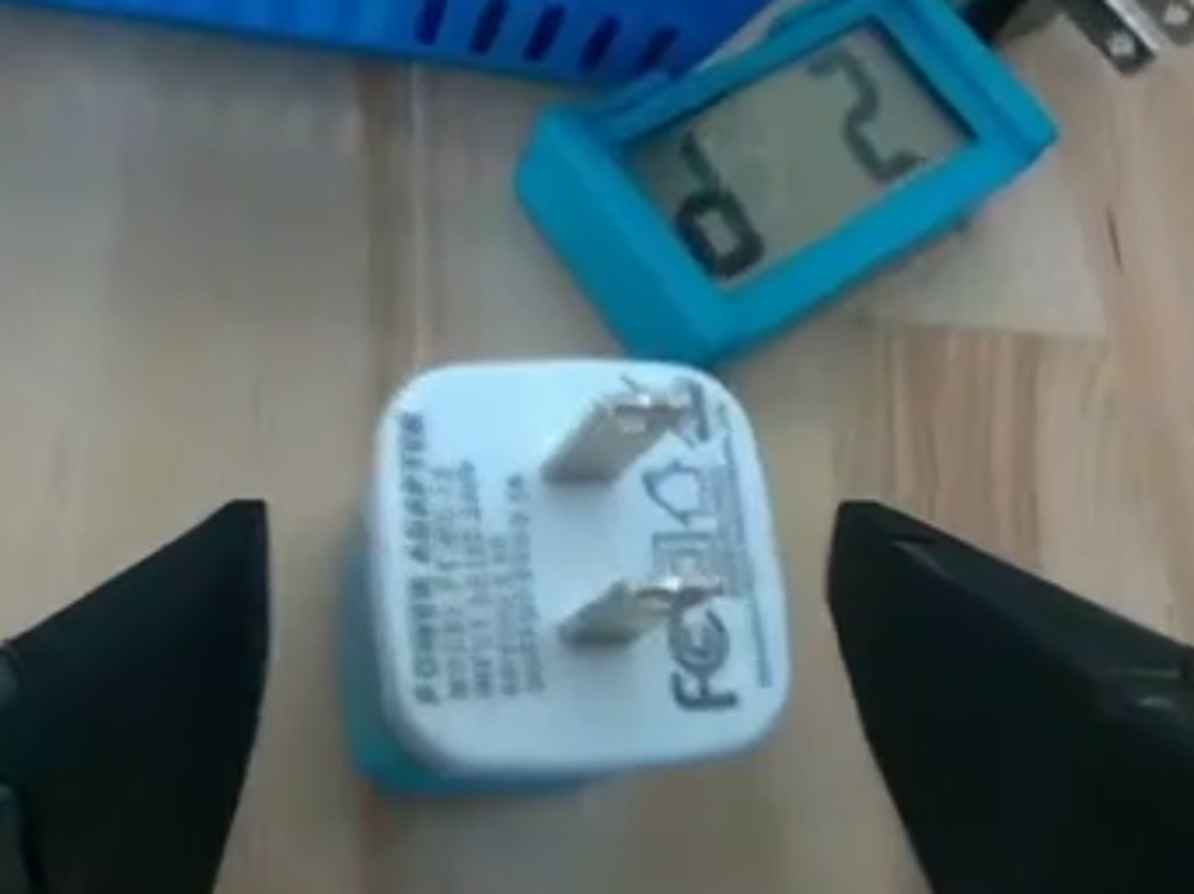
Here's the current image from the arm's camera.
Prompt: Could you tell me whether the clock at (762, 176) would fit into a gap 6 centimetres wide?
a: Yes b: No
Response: a

